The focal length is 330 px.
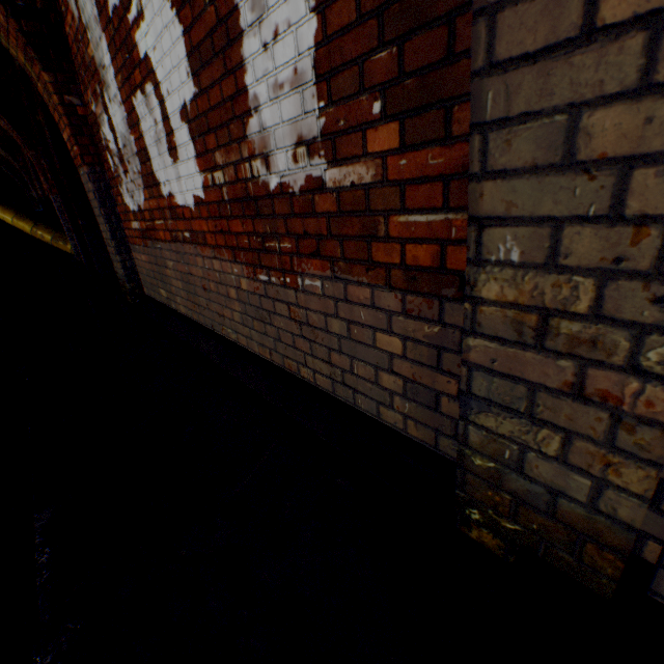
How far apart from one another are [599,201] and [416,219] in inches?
21.7

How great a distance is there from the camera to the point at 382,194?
1149 mm

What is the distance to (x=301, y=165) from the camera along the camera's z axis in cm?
140

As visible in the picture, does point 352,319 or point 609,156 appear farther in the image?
point 352,319

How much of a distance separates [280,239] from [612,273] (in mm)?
1385

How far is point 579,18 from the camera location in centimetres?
53

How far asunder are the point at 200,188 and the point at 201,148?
0.26 m

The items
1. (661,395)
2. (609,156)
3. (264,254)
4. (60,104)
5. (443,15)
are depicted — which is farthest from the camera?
(60,104)

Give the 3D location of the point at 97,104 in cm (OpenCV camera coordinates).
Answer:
(-235, -227, 331)

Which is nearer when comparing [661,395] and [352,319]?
[661,395]

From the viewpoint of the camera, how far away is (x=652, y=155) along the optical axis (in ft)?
1.71

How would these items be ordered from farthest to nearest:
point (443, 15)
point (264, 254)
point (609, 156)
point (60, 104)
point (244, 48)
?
point (60, 104), point (264, 254), point (244, 48), point (443, 15), point (609, 156)

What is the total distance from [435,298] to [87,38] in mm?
3898

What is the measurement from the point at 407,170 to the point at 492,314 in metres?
0.55

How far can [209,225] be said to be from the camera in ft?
7.48

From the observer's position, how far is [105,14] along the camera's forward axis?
2428mm

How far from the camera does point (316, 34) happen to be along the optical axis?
1.14 meters

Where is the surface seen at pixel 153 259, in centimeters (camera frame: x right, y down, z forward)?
(-196, -79, 364)

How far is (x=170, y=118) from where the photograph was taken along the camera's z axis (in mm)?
2186

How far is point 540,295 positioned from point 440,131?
1.82ft

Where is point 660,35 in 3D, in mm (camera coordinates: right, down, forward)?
(469, -423, 474)

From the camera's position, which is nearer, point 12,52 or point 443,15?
point 443,15

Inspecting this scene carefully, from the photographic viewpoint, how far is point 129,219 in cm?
385
